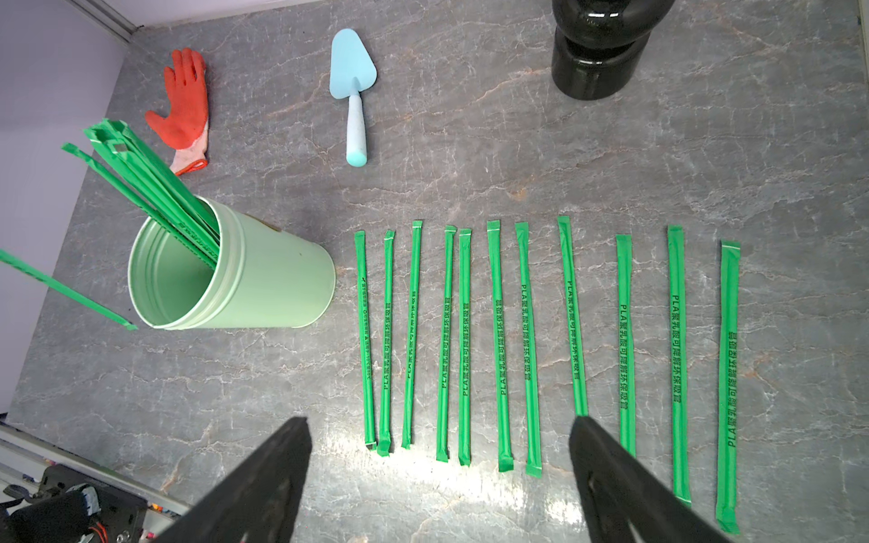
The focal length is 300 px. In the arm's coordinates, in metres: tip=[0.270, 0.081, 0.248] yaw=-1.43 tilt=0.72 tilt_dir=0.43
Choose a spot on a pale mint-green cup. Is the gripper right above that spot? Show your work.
Pale mint-green cup: at (269, 287)
Going straight down, the gripper lands at: (492, 369)
Error right in the image: about -0.208 m
Error up in the image: about 0.072 m
Image right, in the arm's axes = (cos(yaw), sin(yaw)) = (cos(-1.43), sin(-1.43)) = (0.140, -0.990)
Image up, in the arm's axes = (-sin(yaw), cos(yaw)) = (0.990, 0.140)
Move = error right * image right + error up * image up = -0.208 * (0.140, -0.990) + 0.072 * (0.990, 0.140) = (0.042, 0.216) m
New position = tip + move = (0.270, 0.081) + (0.042, 0.216) = (0.312, 0.297) m
Length of the move = sqrt(0.042^2 + 0.216^2) = 0.220 m
Lined up (within 0.02 m)? 0.220 >= 0.02, so no
